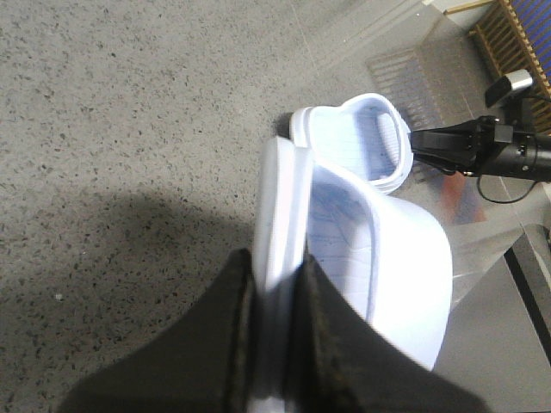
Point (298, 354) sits 9.4 centimeters from the camera.
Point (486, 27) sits 112.7 centimeters from the camera.
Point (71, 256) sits 20.1 centimeters from the camera.
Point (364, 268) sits 17.5 centimeters from the camera.
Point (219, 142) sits 30.9 centimeters from the camera.
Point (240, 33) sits 38.7 centimeters from the camera.
